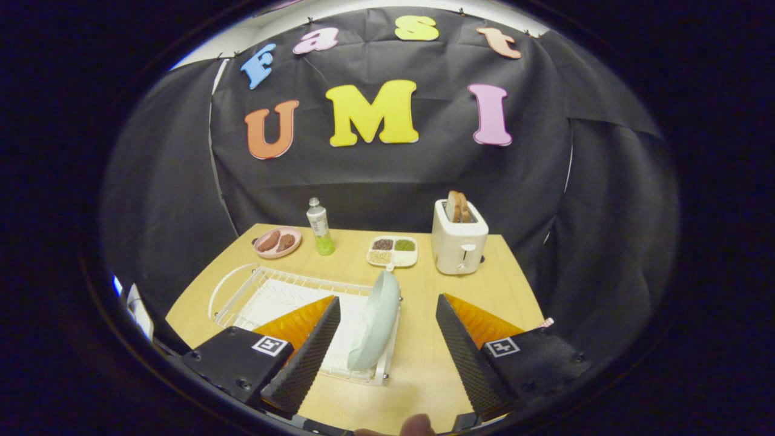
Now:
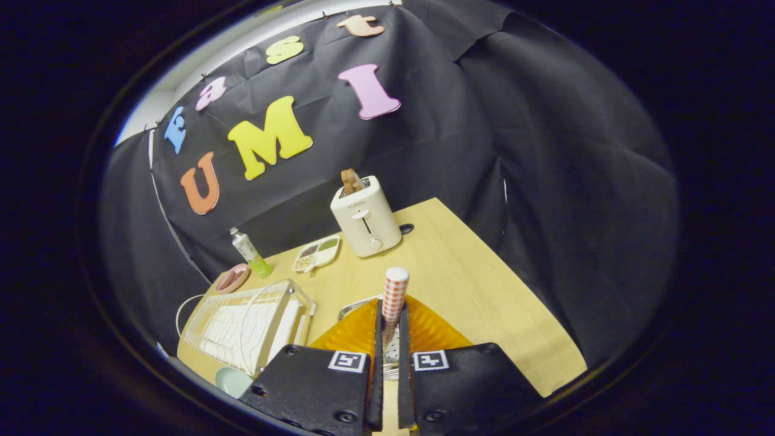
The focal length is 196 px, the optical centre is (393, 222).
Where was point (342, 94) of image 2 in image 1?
[464, 106]
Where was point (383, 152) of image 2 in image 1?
[476, 176]
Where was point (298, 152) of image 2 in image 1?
[399, 141]
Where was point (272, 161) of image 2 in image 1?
[368, 139]
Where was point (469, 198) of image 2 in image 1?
[518, 240]
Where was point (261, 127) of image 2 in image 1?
[370, 100]
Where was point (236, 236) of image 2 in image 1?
[315, 209]
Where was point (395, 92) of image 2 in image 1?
[510, 127]
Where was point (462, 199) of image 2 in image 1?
[512, 239]
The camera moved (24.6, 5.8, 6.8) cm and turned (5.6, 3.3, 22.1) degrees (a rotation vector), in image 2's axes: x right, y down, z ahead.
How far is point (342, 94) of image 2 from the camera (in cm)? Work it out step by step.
Match in image 1: (464, 106)
Lens distortion: too large to triangulate
Depth ≈ 58.2 cm
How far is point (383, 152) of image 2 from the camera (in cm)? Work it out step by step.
Match in image 1: (476, 176)
Lens distortion: too large to triangulate
Depth ≈ 69.8 cm
